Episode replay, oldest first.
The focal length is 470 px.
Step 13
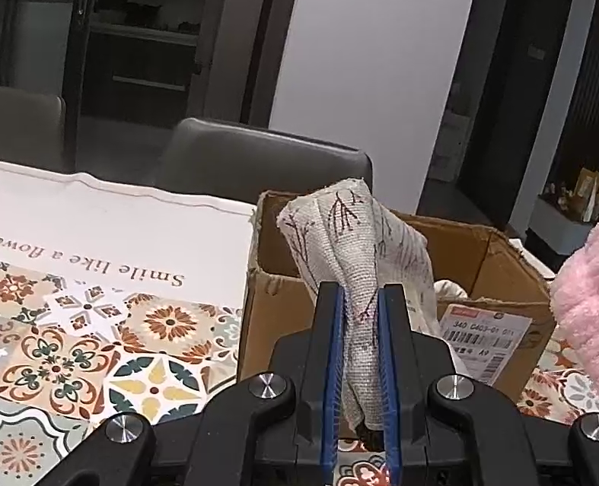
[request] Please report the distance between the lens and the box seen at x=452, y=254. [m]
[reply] 0.44 m
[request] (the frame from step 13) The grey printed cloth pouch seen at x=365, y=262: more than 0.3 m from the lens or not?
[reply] no
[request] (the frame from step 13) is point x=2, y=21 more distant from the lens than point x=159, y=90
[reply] no
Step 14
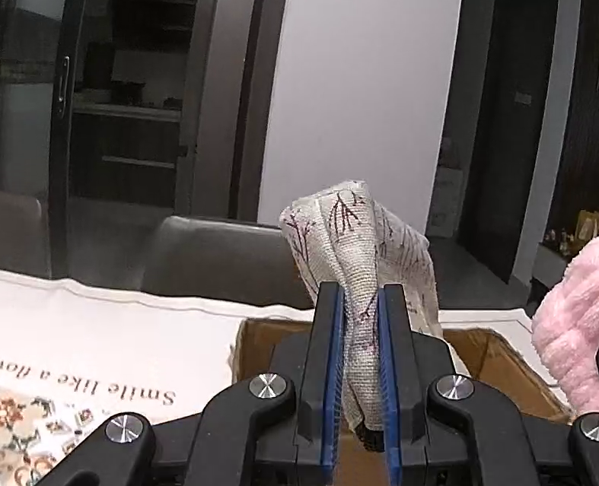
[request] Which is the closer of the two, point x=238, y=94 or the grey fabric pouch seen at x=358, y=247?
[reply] the grey fabric pouch seen at x=358, y=247
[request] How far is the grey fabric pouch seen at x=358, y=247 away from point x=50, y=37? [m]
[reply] 1.72 m
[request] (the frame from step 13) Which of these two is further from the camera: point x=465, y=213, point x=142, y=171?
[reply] point x=465, y=213
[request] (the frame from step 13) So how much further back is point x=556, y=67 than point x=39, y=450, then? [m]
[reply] 2.13 m
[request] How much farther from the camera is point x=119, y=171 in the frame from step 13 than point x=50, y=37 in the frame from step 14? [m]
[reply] 1.17 m
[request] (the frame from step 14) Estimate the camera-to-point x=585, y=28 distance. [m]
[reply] 2.10 m
